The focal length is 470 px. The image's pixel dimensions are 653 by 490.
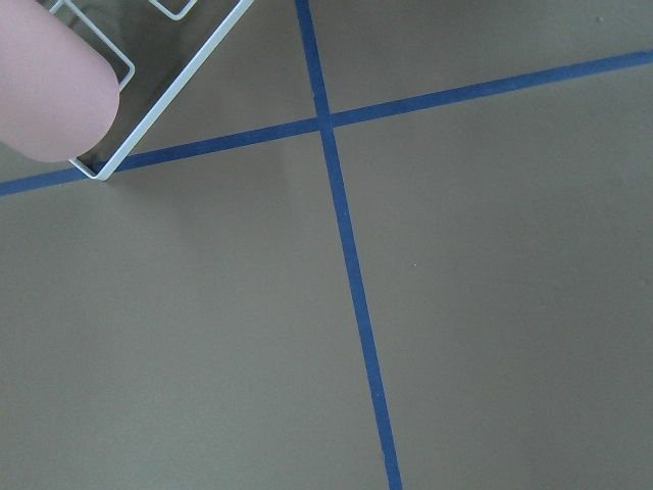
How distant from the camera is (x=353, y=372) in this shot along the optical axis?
359mm

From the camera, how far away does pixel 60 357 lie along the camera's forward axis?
1.202 ft

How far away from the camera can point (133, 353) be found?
36.4cm

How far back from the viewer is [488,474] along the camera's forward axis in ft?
1.181

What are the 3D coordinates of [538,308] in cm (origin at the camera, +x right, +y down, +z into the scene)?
(15.6, 4.5, 35.1)

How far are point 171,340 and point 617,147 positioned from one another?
1.179ft

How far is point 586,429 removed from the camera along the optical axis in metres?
0.355

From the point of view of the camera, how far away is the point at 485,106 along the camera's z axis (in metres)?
0.344

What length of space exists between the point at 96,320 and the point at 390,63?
293 mm

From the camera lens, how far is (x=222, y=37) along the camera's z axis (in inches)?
13.71

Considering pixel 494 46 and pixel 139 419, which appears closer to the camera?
pixel 494 46

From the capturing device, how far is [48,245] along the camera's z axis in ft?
1.186

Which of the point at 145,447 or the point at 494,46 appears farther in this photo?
the point at 145,447

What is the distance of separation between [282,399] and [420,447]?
11.2cm

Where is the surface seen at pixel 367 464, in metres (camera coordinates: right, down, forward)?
(0.031, 0.166, 0.363)

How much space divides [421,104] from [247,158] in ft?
0.440

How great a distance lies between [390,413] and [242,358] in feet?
0.393

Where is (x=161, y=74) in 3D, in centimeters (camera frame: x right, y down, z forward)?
(-12.2, -12.8, 35.0)

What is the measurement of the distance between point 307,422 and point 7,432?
0.778 ft

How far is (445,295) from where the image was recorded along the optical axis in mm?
353
